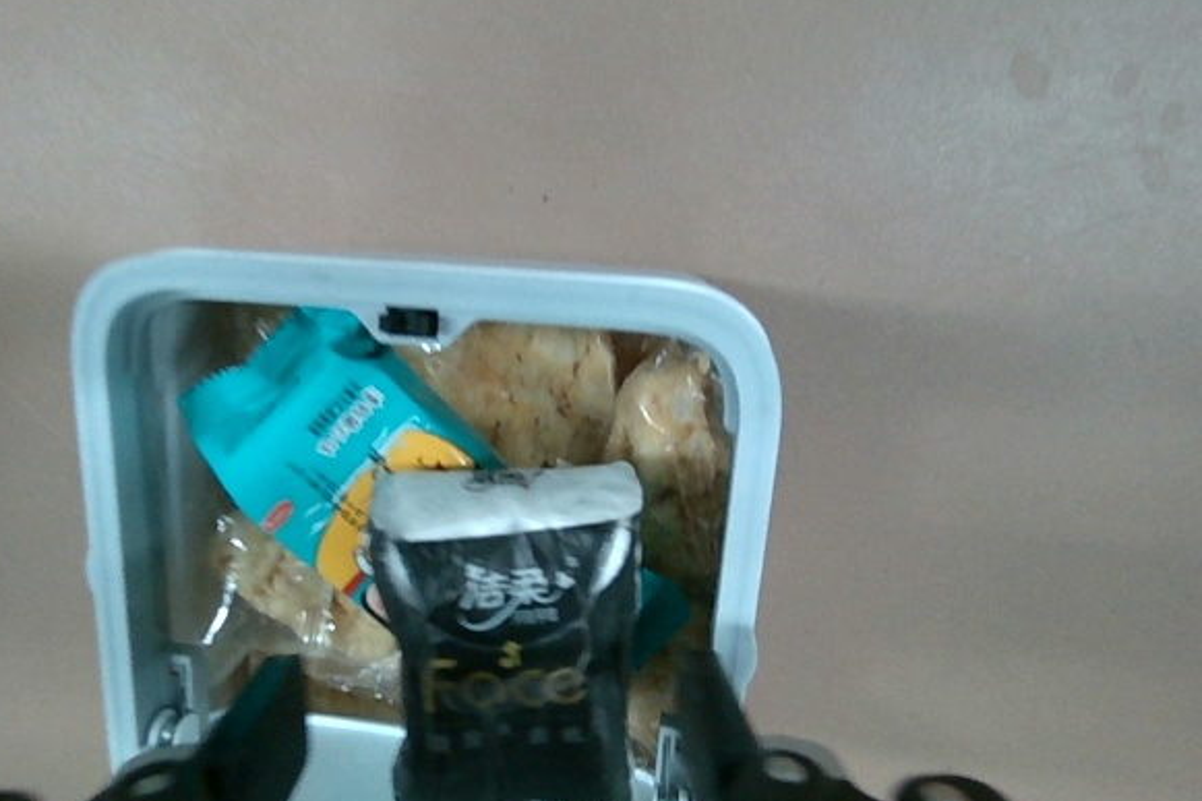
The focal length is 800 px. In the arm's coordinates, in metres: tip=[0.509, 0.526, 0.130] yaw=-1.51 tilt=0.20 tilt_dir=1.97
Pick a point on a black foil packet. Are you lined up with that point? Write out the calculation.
Black foil packet: pixel (509, 644)
Spot straight below the gripper: (492, 679)
Gap right in the picture ≈ 0.007 m
Gap up in the picture ≈ 0.014 m
Picture right, in the arm's axes = (cos(yaw), sin(yaw)) = (cos(-1.51), sin(-1.51)) = (0.061, -0.998)
Picture up, in the arm's axes = (-sin(yaw), cos(yaw)) = (0.998, 0.061)
Move = gap right · picture right + gap up · picture up = 0.007 · (0.061, -0.998) + 0.014 · (0.998, 0.061) = (0.014, -0.006) m
New position = tip + move = (0.509, 0.526) + (0.014, -0.006) = (0.523, 0.520) m
Distance to move = √(0.014² + (-0.006)²) = 0.015 m
Lined up (within 0.02 m)? 0.015 < 0.02, so yes
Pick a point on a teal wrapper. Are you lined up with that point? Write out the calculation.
Teal wrapper: pixel (323, 435)
Spot straight below the gripper: (492, 679)
Gap right in the picture ≈ -0.039 m
Gap up in the picture ≈ 0.047 m
Picture right, in the arm's axes = (cos(yaw), sin(yaw)) = (cos(-1.51), sin(-1.51)) = (0.061, -0.998)
Picture up, in the arm's axes = (-sin(yaw), cos(yaw)) = (0.998, 0.061)
Move = gap right · picture right + gap up · picture up = -0.039 · (0.061, -0.998) + 0.047 · (0.998, 0.061) = (0.045, 0.042) m
New position = tip + move = (0.509, 0.526) + (0.045, 0.042) = (0.554, 0.568) m
Distance to move = √(0.045² + 0.042²) = 0.062 m
Lined up (within 0.02 m)? 0.062 ≥ 0.02, so no
